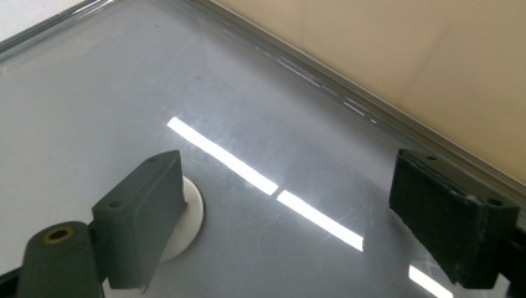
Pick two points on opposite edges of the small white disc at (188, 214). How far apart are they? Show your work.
Physical size ≈ 2.7 cm
Opposite edges: (177, 256), (196, 187)
Size in pixels = √((196 - 177)² + (256 - 187)²) = 72 px
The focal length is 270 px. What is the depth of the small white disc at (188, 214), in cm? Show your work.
Depth = focal length · physical size / size in pixels = 270 · 2.7 / 72 = 10.1 cm
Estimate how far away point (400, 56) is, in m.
0.104
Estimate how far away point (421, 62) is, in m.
0.100
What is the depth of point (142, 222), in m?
0.062
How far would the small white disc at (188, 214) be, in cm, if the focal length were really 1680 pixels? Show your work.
Depth = focal length · physical size / size in pixels = 1680 · 2.7 / 72 = 63.0 cm
